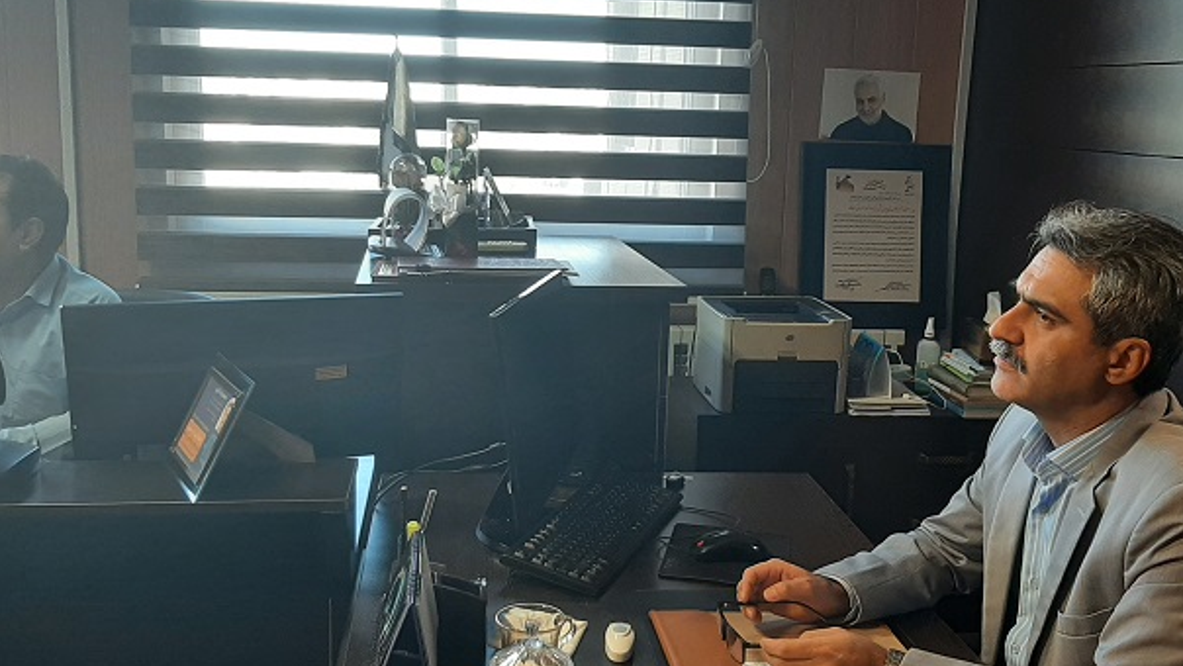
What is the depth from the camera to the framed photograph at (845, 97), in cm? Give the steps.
Edge pixels: (820, 104), (918, 104)
Real size parallel to the image plane ≈ 29.4 cm
Size in the image = 918 − 820 = 98 px
Focal length ≈ 1190 px
Distance from the camera = focal length × real size ÷ size in the image = 1190 × 29.4 ÷ 98 = 357.0 cm
